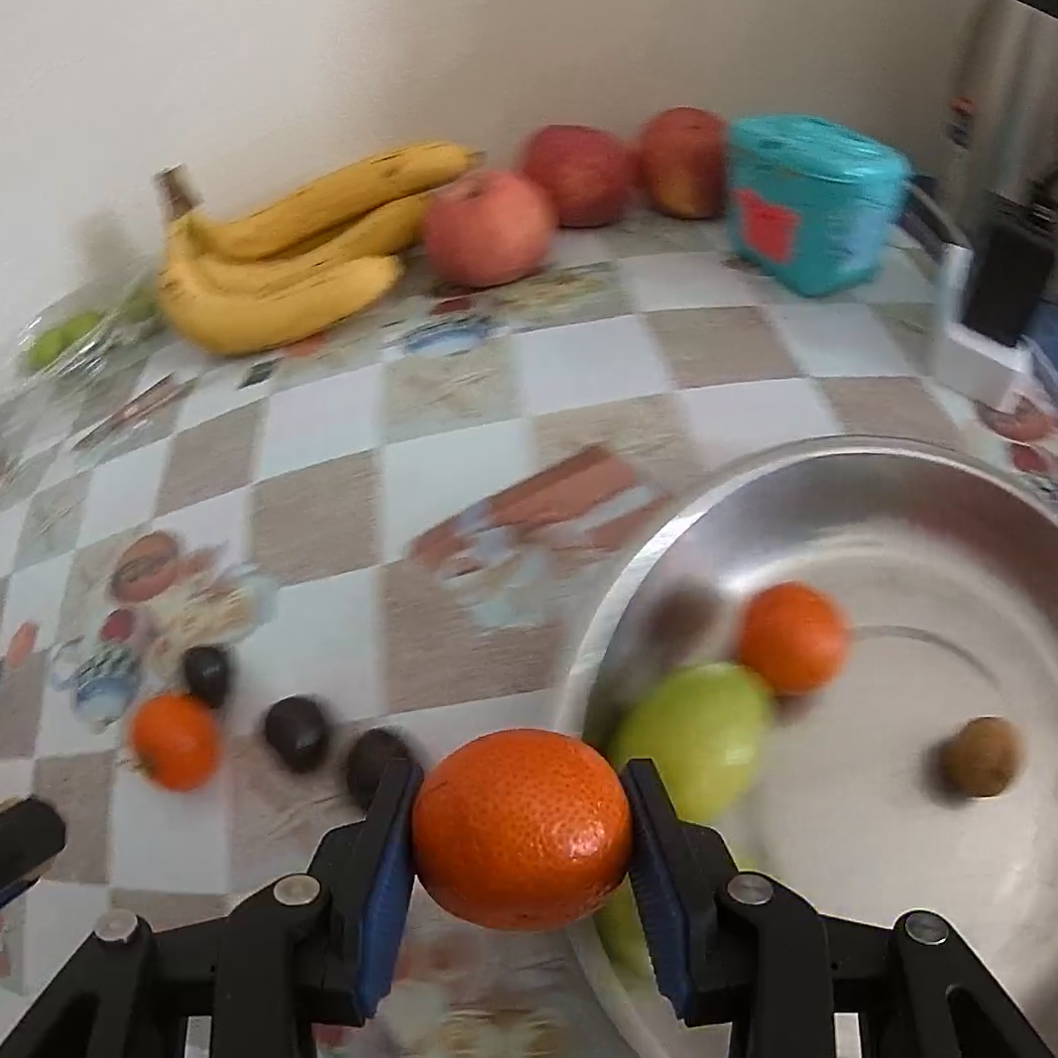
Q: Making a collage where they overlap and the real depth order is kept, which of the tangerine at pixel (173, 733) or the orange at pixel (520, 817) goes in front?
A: the orange
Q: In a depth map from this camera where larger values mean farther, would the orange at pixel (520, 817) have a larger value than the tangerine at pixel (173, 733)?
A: no
